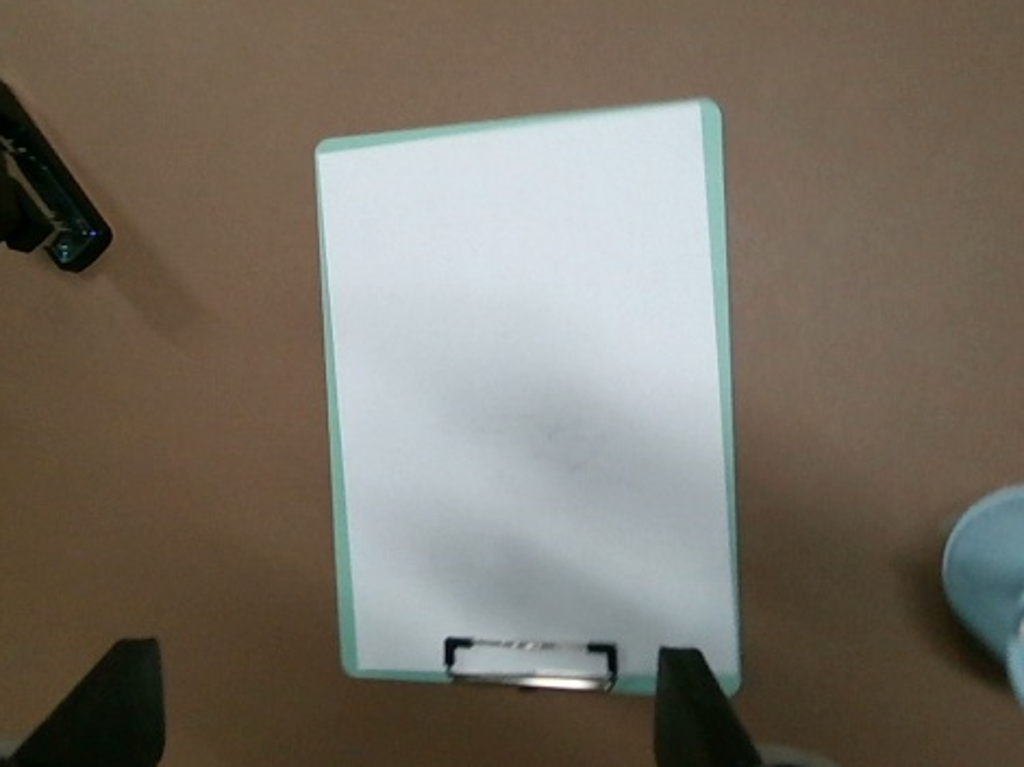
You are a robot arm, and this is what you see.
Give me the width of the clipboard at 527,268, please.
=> Just about 22.1 cm.
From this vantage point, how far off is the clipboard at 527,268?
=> The depth is 45.4 cm.
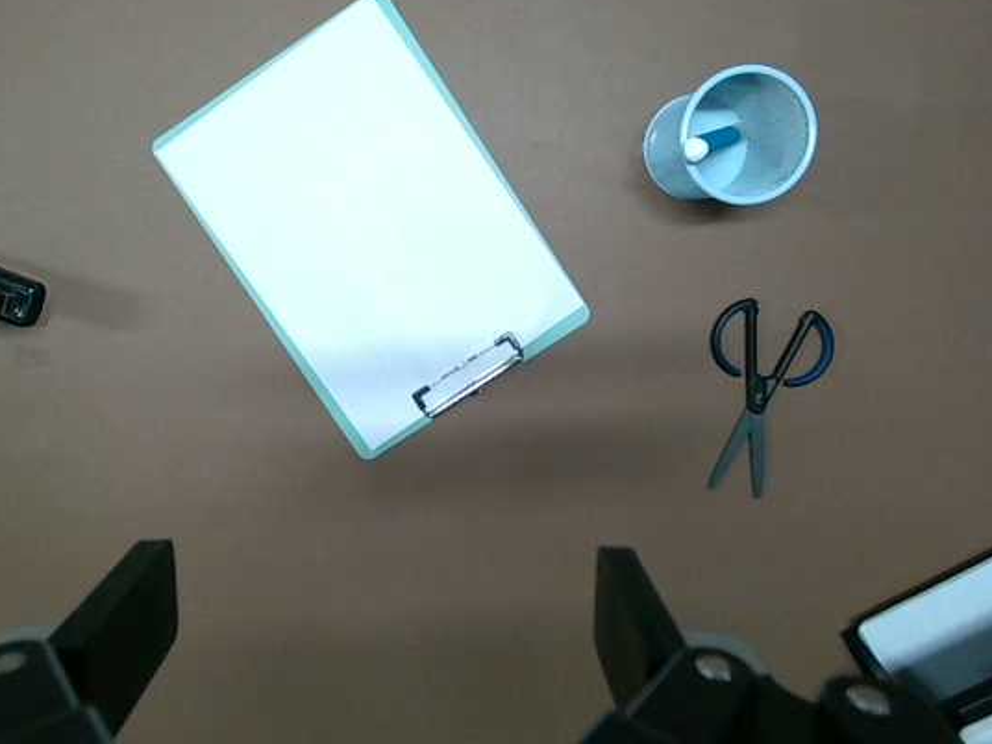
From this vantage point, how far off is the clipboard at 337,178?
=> The depth is 56.9 cm.
